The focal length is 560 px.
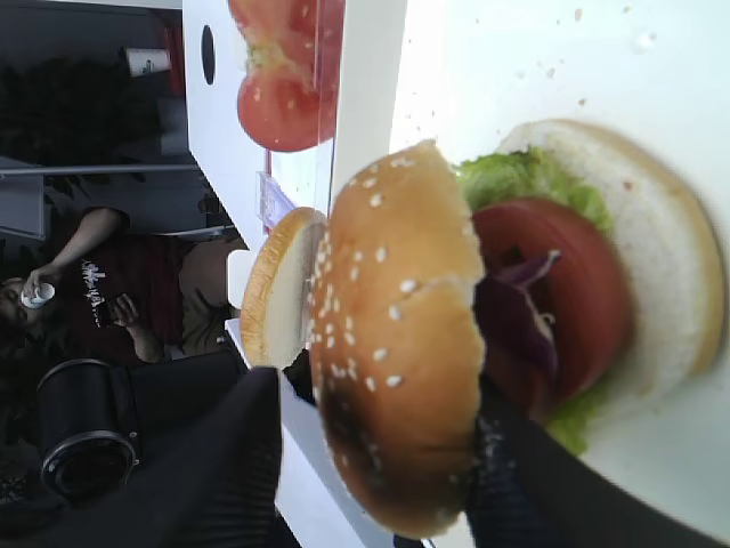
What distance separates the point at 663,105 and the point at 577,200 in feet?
0.094

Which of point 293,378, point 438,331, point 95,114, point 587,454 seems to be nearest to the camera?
point 438,331

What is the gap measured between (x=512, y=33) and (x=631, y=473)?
13.4cm

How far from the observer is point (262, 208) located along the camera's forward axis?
1.444 ft

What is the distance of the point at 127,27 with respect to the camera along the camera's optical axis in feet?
8.835

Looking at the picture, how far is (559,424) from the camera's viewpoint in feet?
0.479

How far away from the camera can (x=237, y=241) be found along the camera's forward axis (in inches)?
65.97

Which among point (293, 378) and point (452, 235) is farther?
point (293, 378)

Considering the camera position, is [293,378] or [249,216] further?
[249,216]

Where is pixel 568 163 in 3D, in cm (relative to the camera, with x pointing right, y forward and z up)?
(5.1, 14.2, 2.4)

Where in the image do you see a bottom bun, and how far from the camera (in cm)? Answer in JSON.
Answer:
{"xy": [673, 263], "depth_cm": 12.1}

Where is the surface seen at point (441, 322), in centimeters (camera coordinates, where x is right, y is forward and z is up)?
(1.2, 9.4, -1.1)

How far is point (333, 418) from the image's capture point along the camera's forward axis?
109 millimetres

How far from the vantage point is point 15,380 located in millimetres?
2844

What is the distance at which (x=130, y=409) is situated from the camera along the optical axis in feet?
1.412

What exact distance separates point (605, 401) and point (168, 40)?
1602 mm

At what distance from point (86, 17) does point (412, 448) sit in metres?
3.064

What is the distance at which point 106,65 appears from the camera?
8.808 ft
